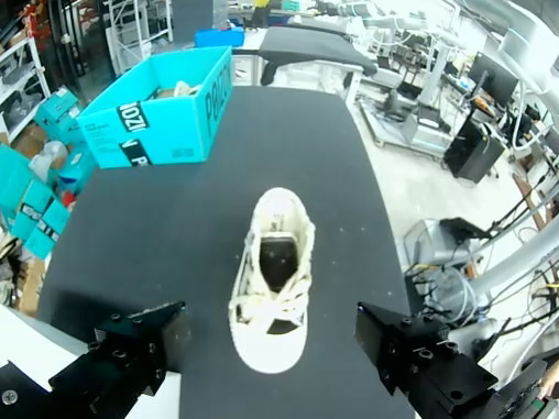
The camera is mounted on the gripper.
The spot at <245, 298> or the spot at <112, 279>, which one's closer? spot at <245, 298>
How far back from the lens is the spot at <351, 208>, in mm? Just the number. 424
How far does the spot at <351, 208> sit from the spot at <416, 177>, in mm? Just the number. 1599
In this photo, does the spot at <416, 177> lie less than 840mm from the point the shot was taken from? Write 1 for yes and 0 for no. 0
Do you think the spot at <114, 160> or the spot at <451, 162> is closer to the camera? spot at <114, 160>
